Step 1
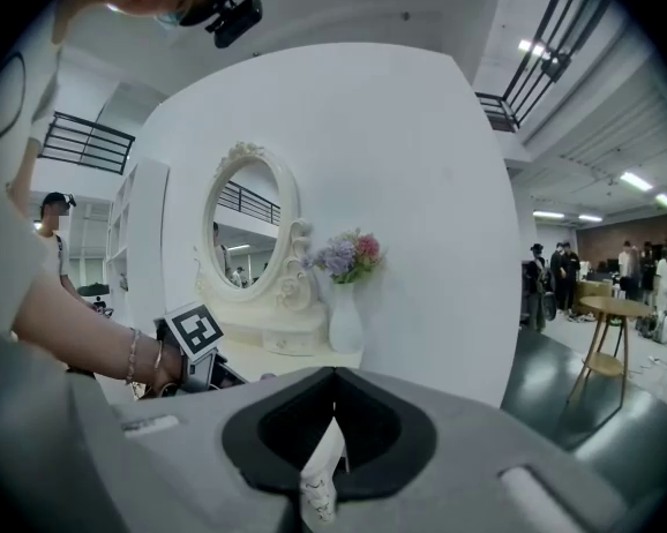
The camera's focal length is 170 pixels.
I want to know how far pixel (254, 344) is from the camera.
54.1 cm from the camera.

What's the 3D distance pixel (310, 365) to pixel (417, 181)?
Straight line: 64.3 cm.

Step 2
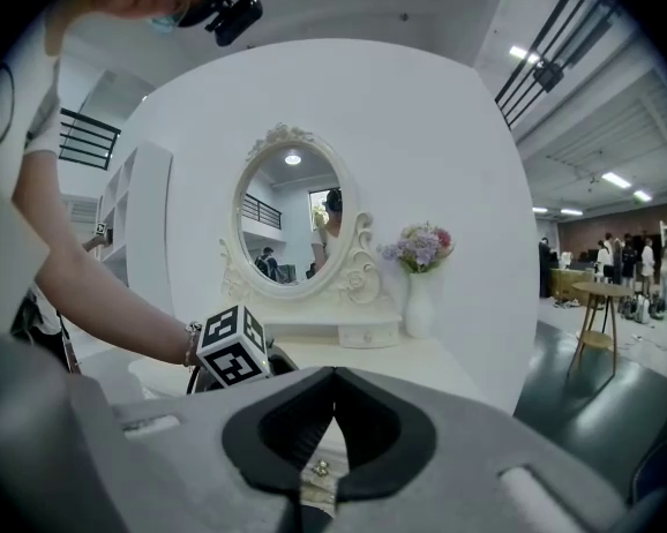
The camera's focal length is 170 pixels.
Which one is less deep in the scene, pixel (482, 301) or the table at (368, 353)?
It looks like the table at (368, 353) is nearer.

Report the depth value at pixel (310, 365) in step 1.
I'd say 41.3 cm.

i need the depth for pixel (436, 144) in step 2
The depth is 55.1 cm.

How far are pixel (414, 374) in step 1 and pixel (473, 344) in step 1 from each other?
I get 22.5 cm.

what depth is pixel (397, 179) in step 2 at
Roughly 58.4 cm from the viewpoint.

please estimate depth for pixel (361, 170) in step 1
The depth is 56.2 cm.

